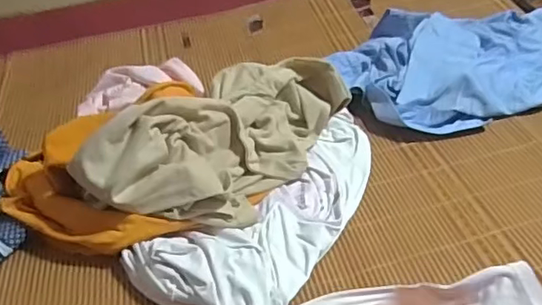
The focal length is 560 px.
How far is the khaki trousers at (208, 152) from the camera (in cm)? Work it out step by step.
Opposite edges: (83, 197), (350, 96)
Actual span ≈ 38.0 cm
Span in pixels = √((350 − 83)² + (197 − 96)²) = 285 px
Distance = focal length × actual span / span in pixels = 560 × 38.0 / 285 = 74.7 cm
